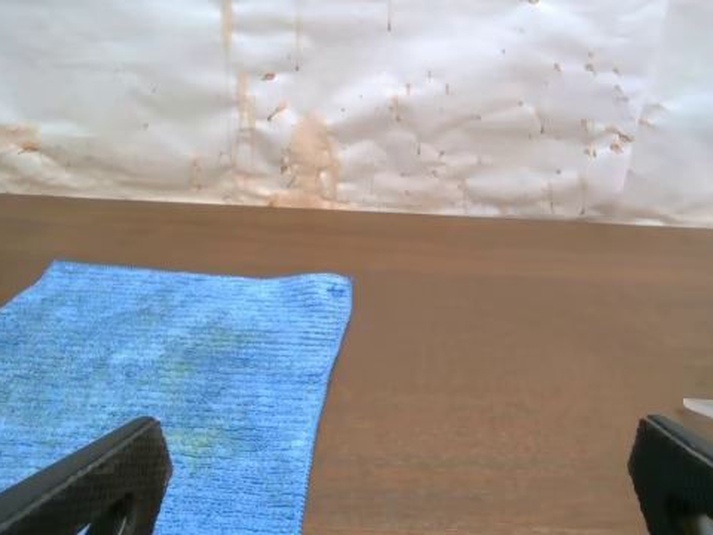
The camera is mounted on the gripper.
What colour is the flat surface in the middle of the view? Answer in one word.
Brown
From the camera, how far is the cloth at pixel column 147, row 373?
36.3 cm
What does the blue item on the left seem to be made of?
It seems to be made of a soft, ribbed fabric.
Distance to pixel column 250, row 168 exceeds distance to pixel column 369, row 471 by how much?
33.8 cm
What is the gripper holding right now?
Nothing
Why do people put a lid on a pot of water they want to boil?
The lid keeps heat in, so the water boils sooner.
